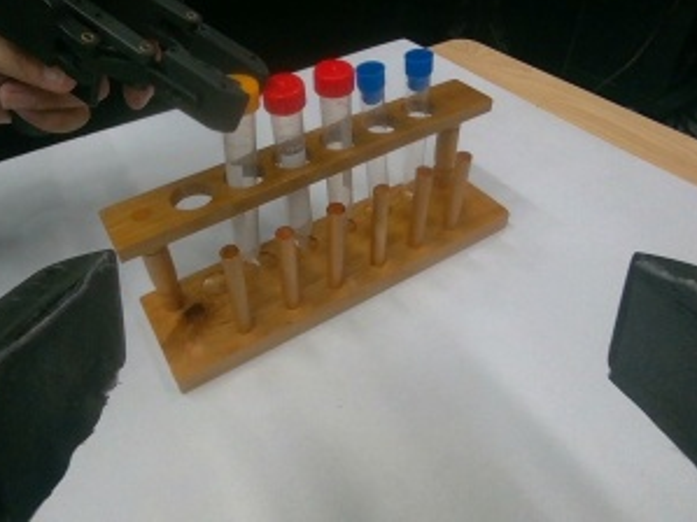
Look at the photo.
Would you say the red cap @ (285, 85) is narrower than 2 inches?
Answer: yes
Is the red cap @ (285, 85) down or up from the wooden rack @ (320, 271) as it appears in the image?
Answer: up
